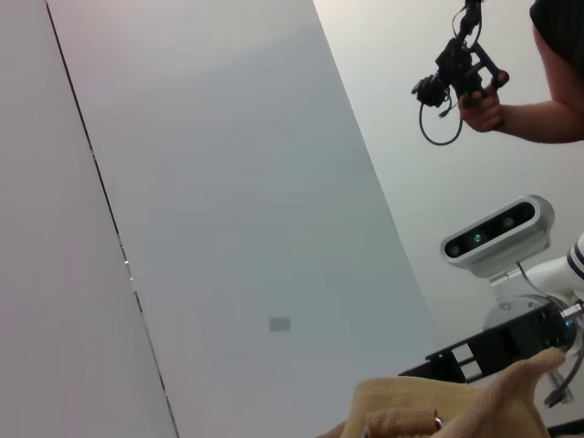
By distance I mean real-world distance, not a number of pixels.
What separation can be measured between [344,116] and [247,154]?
15.2 centimetres

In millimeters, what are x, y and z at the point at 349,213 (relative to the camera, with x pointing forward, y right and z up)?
(793, 90, 12)

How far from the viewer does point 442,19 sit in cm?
193.2

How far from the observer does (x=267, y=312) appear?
818 millimetres

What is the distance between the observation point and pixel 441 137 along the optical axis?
5.940 ft

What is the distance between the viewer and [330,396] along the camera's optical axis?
2.628ft

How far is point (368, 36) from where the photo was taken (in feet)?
6.834

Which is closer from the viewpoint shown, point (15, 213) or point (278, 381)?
point (15, 213)

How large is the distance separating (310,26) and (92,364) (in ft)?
1.785

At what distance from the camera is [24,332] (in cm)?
61.6

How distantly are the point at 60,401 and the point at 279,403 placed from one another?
0.311 metres

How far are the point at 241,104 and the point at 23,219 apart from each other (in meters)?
0.336

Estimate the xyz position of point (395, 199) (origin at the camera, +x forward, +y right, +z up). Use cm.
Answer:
(186.5, 36.8, 7.4)

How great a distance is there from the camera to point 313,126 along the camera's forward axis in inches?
31.48

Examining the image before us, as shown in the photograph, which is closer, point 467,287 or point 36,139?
point 36,139

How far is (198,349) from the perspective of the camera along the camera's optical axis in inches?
32.89

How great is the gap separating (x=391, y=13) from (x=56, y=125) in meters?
1.557

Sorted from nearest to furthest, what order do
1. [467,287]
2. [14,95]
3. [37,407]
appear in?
[37,407] → [14,95] → [467,287]

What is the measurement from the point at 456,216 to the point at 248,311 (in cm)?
118.4

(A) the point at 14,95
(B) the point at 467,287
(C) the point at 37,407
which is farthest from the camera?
(B) the point at 467,287

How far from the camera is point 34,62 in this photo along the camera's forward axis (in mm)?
810

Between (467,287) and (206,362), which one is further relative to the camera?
(467,287)

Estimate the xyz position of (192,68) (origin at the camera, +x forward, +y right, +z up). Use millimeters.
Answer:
(838, -141, 230)
